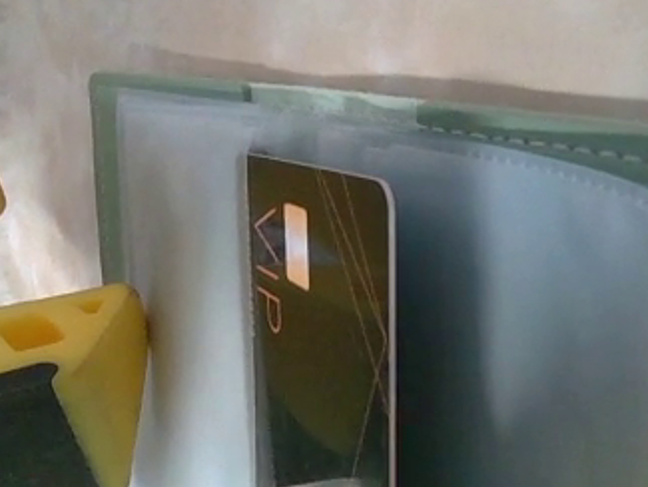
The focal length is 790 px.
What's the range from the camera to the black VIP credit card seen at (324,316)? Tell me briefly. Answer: The black VIP credit card seen at (324,316) lies at roughly 10.8 centimetres from the camera.
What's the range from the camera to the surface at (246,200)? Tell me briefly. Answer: The surface at (246,200) lies at roughly 12.7 centimetres from the camera.
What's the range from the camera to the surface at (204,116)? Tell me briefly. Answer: The surface at (204,116) lies at roughly 13.9 centimetres from the camera.
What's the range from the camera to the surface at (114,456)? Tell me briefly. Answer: The surface at (114,456) lies at roughly 14.5 centimetres from the camera.
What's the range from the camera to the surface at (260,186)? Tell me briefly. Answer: The surface at (260,186) lies at roughly 12.1 centimetres from the camera.
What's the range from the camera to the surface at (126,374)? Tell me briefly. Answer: The surface at (126,374) lies at roughly 15.1 centimetres from the camera.
